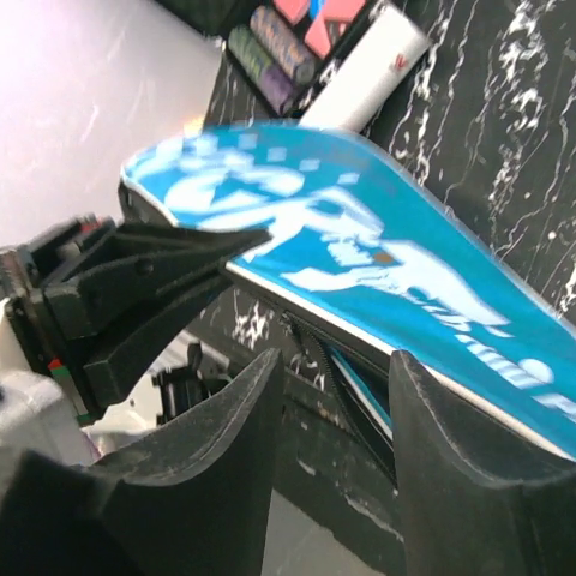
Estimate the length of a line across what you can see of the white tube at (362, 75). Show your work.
Physical span ≈ 6.7 cm
Edges: (344, 62), (389, 95)
Apparent span = sqrt((389 - 344)^2 + (95 - 62)^2) = 56 px
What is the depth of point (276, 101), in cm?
68.6
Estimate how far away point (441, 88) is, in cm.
58.9
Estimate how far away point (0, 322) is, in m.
0.19
